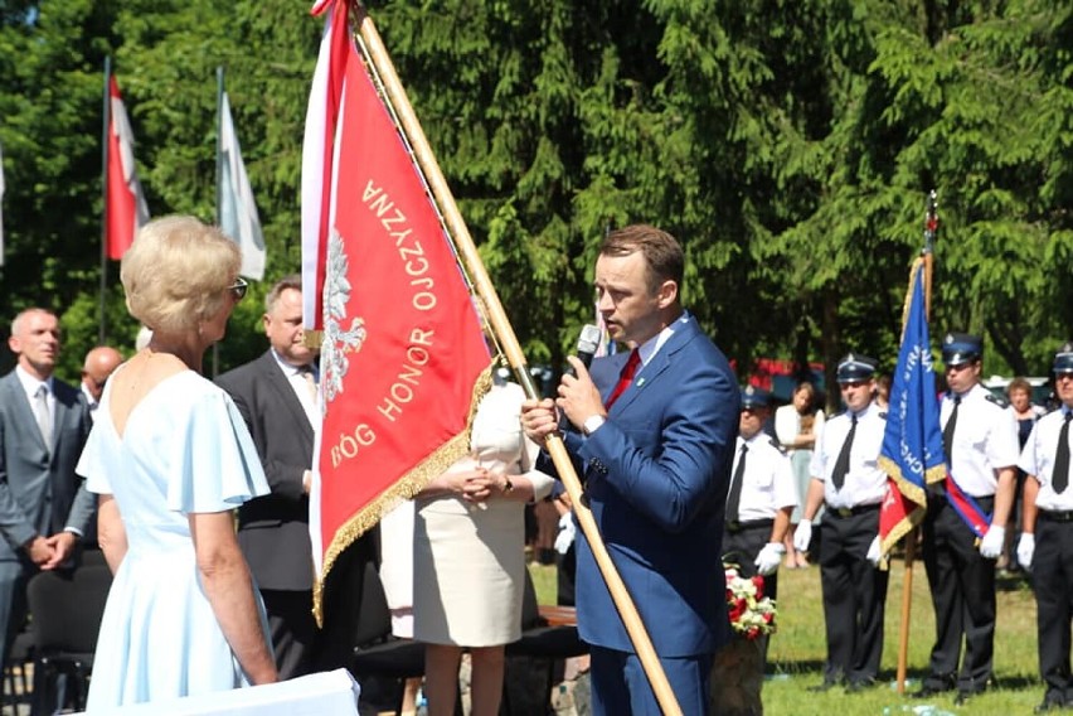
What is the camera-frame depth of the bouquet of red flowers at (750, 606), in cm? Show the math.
Edge pixels: (736, 565), (743, 637)
Actual size across the line of sight ≈ 35.8 cm
Apparent size = √((743 - 736)² + (637 - 565)²) = 72 px
Focal length ≈ 1720 px
Distance from the camera = focal length × actual size / apparent size = 1720 × 35.8 / 72 = 855.2 cm
